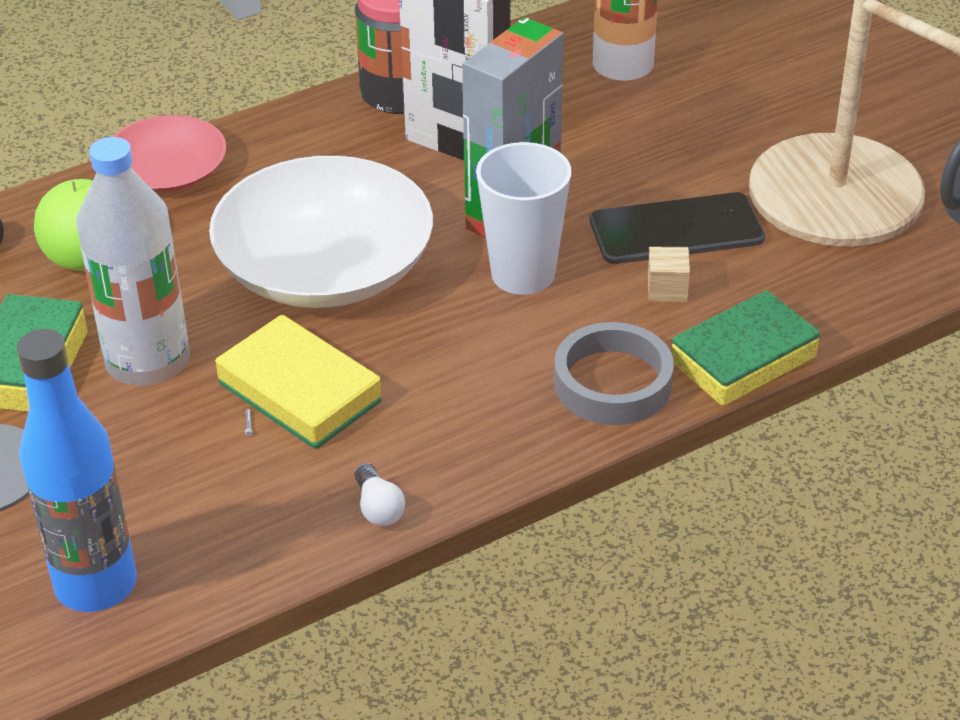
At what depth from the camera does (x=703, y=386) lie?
1.488 m

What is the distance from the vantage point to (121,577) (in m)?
1.326

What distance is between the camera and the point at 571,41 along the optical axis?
1.863 meters

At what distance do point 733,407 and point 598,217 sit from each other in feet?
0.824

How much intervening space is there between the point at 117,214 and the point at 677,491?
1.245m

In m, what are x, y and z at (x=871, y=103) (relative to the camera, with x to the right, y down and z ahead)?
(0.373, -0.244, 1.779)

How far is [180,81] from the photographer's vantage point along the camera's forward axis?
320.3cm

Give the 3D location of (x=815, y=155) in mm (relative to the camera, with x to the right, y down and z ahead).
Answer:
(305, -186, 1696)

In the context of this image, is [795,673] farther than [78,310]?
Yes

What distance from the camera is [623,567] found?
238.9 centimetres

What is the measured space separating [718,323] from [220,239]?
426 millimetres

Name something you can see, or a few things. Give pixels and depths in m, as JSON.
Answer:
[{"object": "sponge", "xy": [299, 381], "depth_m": 1.465}]

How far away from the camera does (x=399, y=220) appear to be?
162.5 cm

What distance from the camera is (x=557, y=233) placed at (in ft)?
5.075

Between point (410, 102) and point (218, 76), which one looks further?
point (218, 76)

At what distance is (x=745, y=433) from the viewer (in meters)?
2.564

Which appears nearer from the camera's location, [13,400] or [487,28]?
[13,400]

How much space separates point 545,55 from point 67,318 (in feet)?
1.469
